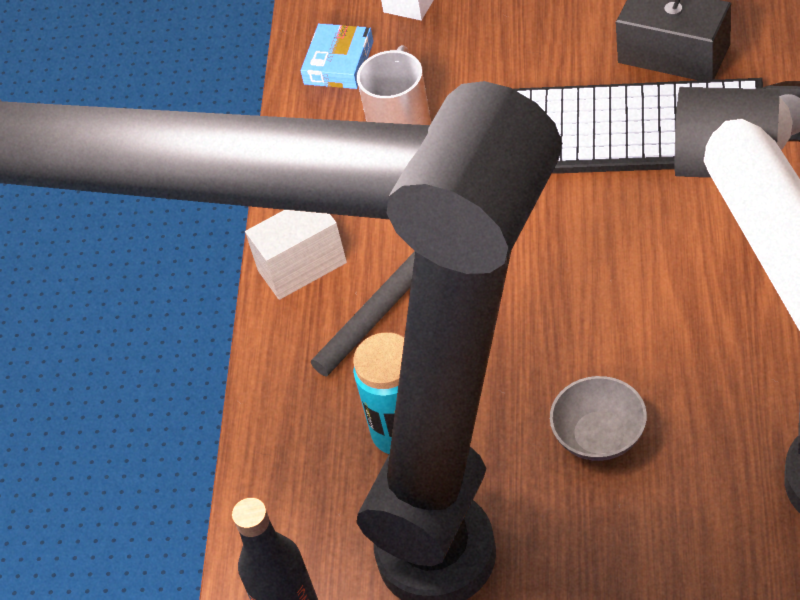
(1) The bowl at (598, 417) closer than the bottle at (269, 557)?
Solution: nope
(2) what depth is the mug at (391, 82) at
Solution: ~208 centimeters
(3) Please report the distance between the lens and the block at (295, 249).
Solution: ~192 centimeters
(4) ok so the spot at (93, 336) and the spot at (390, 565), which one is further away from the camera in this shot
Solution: the spot at (93, 336)
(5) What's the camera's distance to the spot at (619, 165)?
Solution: ~200 centimeters
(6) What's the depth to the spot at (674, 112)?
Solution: ~203 centimeters
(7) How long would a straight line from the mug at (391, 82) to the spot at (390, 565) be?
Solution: ~65 centimeters
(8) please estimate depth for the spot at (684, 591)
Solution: ~168 centimeters
